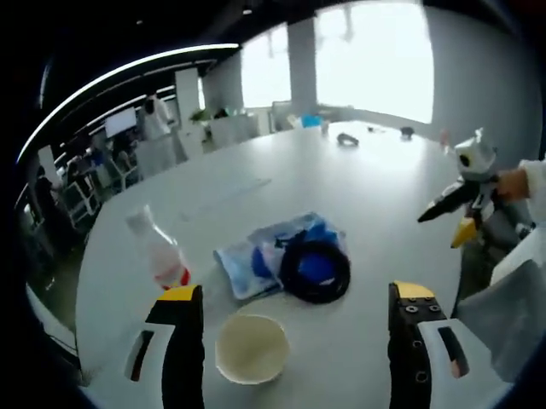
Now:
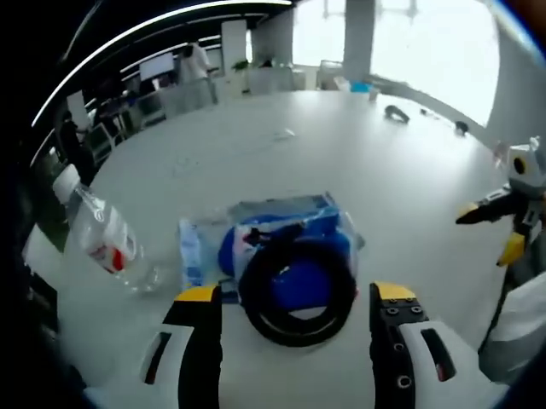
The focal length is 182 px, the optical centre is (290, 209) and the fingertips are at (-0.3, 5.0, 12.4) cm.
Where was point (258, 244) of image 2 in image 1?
[283, 247]
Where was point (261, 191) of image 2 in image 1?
[262, 221]
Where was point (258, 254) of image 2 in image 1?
[285, 253]
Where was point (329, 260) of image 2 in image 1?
[327, 248]
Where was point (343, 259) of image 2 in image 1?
[335, 245]
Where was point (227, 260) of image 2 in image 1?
[260, 267]
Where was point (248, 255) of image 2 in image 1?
[280, 254]
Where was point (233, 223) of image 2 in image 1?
[255, 244]
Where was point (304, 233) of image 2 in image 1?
[307, 236]
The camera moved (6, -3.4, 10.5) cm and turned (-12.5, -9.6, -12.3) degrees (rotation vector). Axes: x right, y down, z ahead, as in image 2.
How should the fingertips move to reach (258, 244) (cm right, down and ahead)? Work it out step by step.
Match in image 1: (283, 247)
Lens distortion: small
Without the rotation = (283, 247) rotated by (12.5, 9.6, 12.3) degrees = (310, 208)
Disparity in x = 310 - 258 = 52 px
Pixels from centre = 310 - 290 = 20 px
Depth = (focal length · move right - pixels from centre · move ahead) / disparity = (182 · 6 - 20 · 10.5) / 52 = (1092 - 210) / 52 = 882 / 52 = 17.0 cm
Right of the camera = (x - centre x) · depth / focal length = (258 - 290) · 17.0 / 182 = -3.0 cm
Down from the camera = (y - centre y) · depth / focal length = (244 - 209) · 17.0 / 182 = 3.3 cm
Offset = (right, down, depth) - fingertips = (-3.0, 3.3, 17.0) - (-0.3, 5.0, 12.4) = (-2.7, -1.7, 4.6) cm
Would closing now pinch that exact spot? no
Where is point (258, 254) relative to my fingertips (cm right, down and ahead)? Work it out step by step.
Match in image 1: (285, 253)
Lens distortion: small
Without the rotation = (285, 253) rotated by (12.5, 9.6, 12.3) degrees = (310, 214)
Disparity in x = 310 - 258 = 52 px
Pixels from centre = 310 - 290 = 20 px
Depth = (focal length · move right - pixels from centre · move ahead) / disparity = (182 · 6 - 20 · 10.5) / 52 = (1092 - 210) / 52 = 882 / 52 = 17.0 cm
Right of the camera ≈ -3.1 cm
Down from the camera ≈ 4.3 cm
Offset = (right, down, depth) - fingertips = (-3.1, 4.3, 17.0) - (-0.3, 5.0, 12.4) = (-2.8, -0.7, 4.6) cm
Would closing now pinch that exact spot? no
